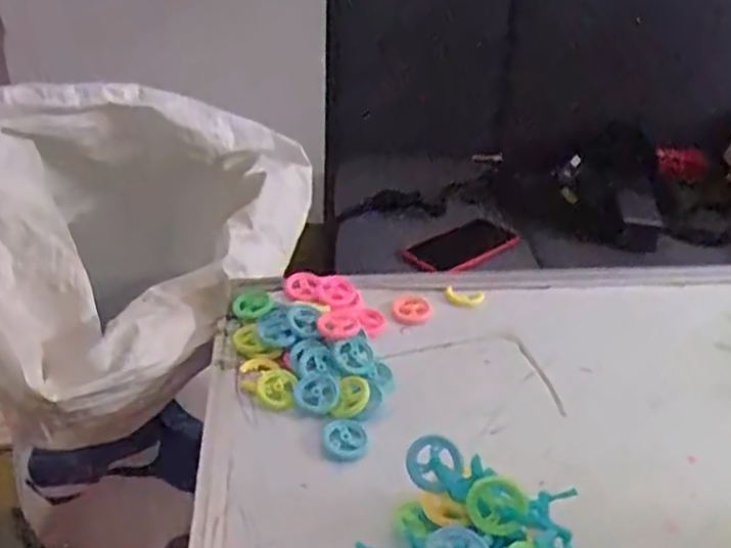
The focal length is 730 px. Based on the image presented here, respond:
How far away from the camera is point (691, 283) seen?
60.0 cm

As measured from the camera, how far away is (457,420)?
467 mm

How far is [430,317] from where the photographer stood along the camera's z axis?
0.56m

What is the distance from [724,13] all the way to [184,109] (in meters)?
0.76

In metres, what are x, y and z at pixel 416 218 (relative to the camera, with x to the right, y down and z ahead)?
(0.076, -0.084, 1.103)

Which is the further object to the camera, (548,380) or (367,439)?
(548,380)

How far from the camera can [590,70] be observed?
3.420ft

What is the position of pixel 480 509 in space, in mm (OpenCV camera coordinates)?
(58, 121, 377)

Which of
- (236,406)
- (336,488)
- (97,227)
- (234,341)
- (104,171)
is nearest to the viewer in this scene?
(336,488)

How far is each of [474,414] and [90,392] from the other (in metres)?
0.26

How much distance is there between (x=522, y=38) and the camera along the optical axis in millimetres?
992

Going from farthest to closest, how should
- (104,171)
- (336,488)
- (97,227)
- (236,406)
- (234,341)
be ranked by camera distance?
(97,227)
(104,171)
(234,341)
(236,406)
(336,488)

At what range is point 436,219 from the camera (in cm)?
111.7

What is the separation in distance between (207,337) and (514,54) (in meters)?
0.67

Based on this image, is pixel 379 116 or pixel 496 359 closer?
pixel 496 359

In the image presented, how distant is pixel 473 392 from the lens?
496 mm

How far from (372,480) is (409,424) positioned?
0.05 metres

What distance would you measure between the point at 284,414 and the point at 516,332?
0.19m

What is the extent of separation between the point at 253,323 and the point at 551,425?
22.1 cm

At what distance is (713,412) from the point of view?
0.48m

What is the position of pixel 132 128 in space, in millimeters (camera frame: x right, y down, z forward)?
(-237, -148, 731)

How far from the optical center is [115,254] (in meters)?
0.92

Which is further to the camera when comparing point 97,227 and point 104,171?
point 97,227
